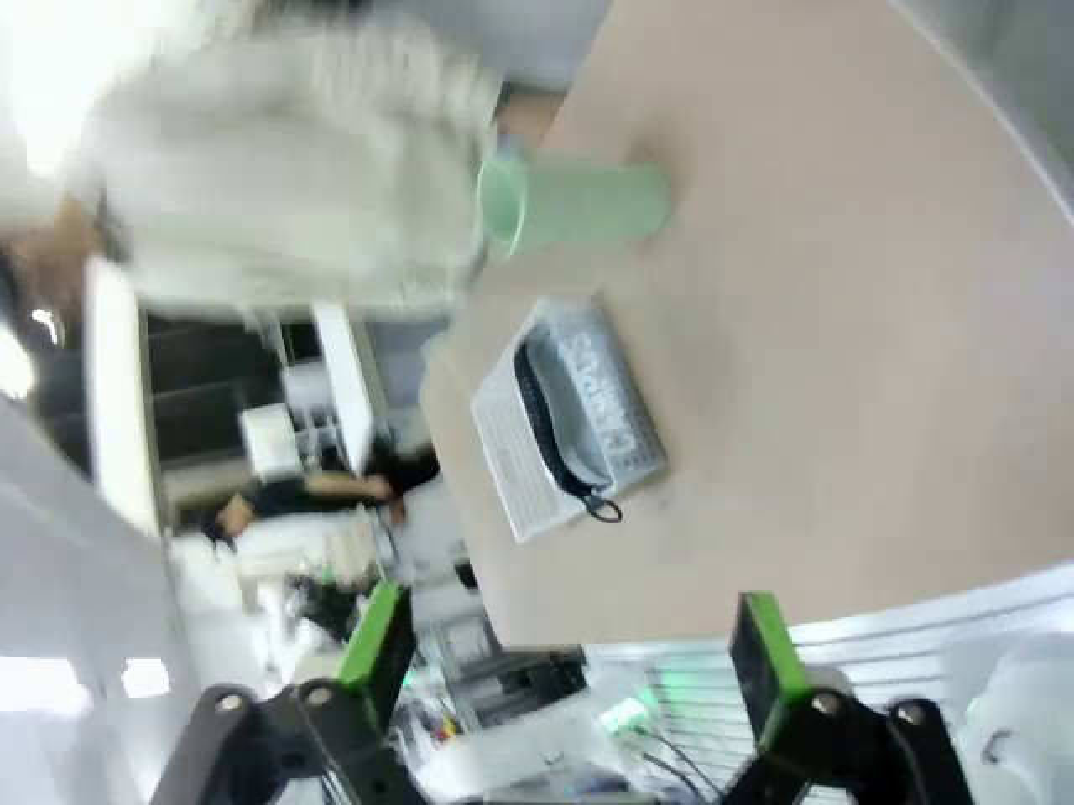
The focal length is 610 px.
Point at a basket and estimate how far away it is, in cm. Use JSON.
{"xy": [507, 443], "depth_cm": 78.0}
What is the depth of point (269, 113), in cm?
62.8
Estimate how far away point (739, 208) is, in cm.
43.5
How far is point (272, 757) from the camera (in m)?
0.090
